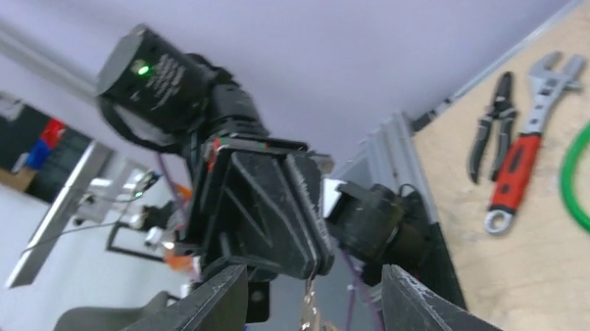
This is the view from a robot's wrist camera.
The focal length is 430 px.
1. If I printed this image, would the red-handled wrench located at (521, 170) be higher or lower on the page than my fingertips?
Higher
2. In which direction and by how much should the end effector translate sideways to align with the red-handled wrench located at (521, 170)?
Right 24.0 centimetres
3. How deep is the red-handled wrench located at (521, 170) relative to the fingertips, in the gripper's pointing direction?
28.0 centimetres
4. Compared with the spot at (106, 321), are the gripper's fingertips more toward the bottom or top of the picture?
Top
